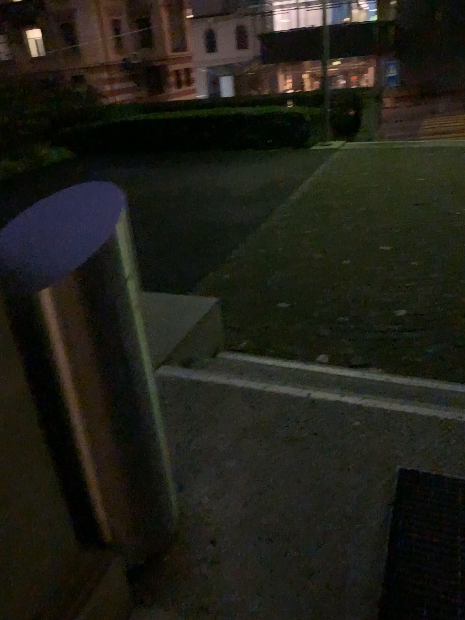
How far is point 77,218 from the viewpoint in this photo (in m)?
1.23

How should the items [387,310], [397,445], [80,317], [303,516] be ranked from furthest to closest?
[387,310]
[397,445]
[303,516]
[80,317]

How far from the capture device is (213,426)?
206cm

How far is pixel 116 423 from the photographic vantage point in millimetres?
1265

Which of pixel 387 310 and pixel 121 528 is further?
pixel 387 310

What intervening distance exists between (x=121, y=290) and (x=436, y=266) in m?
3.76

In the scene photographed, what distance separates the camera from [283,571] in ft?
4.73

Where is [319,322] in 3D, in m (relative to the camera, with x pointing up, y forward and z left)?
(-0.13, 3.63, -0.62)

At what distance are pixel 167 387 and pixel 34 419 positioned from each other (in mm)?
1277

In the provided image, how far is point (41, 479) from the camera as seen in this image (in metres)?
1.10

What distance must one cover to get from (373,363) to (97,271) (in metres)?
2.27

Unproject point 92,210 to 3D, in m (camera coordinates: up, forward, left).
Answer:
(0.22, 1.24, 0.33)

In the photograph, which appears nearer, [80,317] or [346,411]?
[80,317]

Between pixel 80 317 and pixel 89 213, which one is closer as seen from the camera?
pixel 80 317

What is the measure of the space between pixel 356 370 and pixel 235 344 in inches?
35.2

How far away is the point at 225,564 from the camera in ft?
4.87

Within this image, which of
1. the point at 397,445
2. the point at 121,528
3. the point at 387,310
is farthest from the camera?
the point at 387,310

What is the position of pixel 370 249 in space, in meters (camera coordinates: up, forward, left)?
(0.50, 4.84, -1.30)

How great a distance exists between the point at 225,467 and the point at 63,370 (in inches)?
35.0

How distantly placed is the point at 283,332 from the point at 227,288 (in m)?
0.92

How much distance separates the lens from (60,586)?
1.17 metres

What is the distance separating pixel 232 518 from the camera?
1.63 m

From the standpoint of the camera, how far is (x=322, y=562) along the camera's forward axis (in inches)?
57.4
